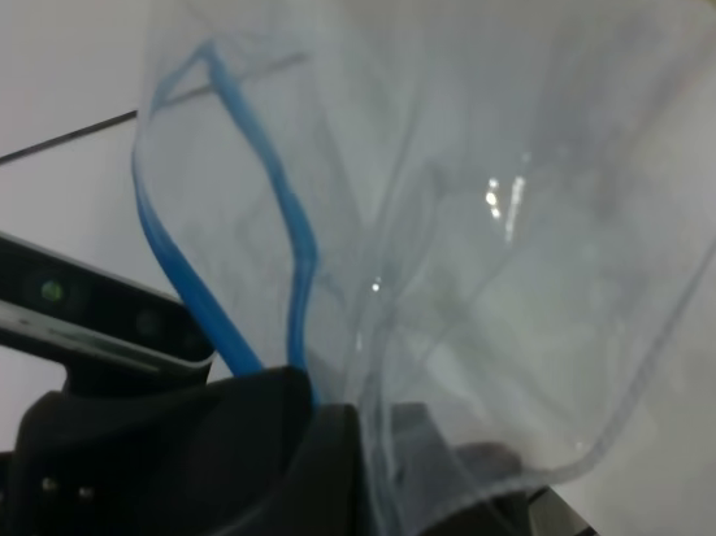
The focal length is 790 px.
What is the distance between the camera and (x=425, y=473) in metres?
0.094

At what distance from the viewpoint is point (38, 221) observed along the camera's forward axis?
24.78 inches

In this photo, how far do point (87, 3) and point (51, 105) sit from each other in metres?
0.084

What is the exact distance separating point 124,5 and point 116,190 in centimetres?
14.6

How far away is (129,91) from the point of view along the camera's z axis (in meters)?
0.604

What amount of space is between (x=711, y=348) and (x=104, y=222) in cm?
48.6

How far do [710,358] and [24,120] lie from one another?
503 millimetres

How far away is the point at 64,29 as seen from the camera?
1.863ft

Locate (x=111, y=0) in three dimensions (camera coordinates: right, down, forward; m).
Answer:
(-0.176, -0.191, 0.564)

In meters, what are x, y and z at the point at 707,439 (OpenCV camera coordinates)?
(0.138, 0.068, 0.319)

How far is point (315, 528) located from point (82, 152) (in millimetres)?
587

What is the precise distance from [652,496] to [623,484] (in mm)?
27

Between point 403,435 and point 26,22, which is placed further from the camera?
point 26,22

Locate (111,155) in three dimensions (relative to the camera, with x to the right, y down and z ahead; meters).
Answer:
(-0.195, -0.090, 0.626)

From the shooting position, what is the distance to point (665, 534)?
0.381m

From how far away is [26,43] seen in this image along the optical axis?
56.6 cm

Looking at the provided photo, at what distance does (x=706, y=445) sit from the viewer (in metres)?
0.321

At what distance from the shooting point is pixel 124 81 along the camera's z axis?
0.599m

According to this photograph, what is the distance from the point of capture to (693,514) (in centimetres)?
35.0
